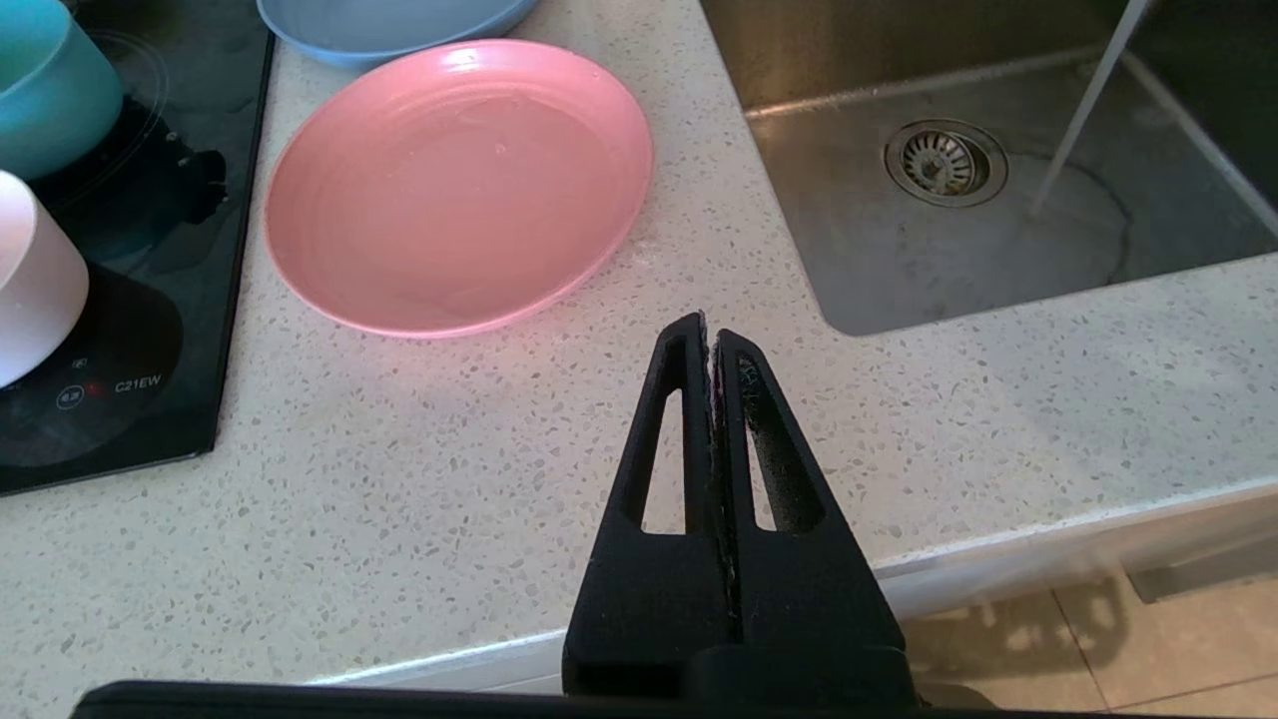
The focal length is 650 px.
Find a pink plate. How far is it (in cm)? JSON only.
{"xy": [455, 185], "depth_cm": 36.4}
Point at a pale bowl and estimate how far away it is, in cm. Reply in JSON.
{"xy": [30, 279], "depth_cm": 30.7}
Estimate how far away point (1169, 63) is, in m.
0.625
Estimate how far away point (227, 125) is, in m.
0.404
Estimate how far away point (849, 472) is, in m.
0.265
